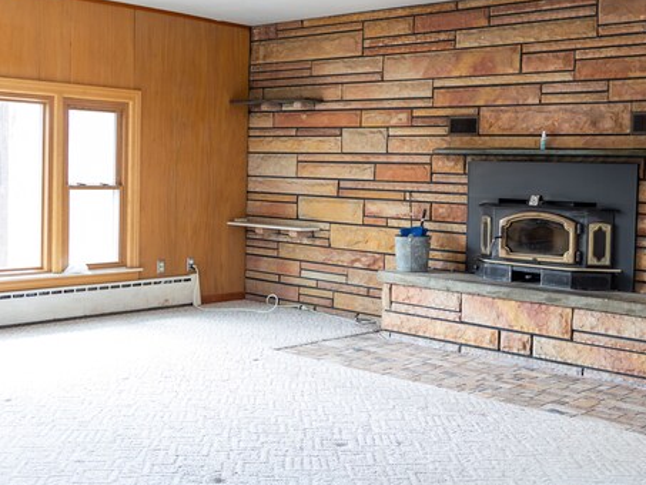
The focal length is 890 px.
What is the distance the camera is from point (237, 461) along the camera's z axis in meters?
3.78

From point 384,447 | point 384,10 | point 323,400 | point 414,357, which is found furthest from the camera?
point 384,10

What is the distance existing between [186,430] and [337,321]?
10.2ft

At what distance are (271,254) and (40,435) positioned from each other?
410 cm

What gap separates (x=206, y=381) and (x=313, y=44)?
350cm

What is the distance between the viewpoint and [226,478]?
3582 mm

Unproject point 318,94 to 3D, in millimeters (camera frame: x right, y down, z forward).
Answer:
(-36, -1255, 7503)

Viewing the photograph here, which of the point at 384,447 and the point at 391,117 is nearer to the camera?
the point at 384,447

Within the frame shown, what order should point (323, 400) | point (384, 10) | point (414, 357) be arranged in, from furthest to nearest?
point (384, 10) > point (414, 357) > point (323, 400)

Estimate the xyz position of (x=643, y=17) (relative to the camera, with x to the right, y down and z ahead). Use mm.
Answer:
(2036, -1424, 5565)

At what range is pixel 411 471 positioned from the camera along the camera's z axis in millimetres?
3721

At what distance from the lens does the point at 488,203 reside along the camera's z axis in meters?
6.30

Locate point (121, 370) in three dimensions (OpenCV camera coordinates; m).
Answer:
(-1.20, 0.76, 5.33)

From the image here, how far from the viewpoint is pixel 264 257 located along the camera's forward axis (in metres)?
8.07

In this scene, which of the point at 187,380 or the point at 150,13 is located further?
the point at 150,13

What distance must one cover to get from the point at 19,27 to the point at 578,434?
4758 mm

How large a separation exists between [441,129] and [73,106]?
9.34 feet

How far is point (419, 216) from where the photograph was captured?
6.84 meters

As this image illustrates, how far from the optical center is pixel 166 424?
4.28 metres

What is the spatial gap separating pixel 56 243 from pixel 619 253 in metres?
4.10

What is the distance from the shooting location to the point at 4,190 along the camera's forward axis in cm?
661

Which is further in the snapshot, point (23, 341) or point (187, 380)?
point (23, 341)

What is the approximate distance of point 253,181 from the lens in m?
8.13
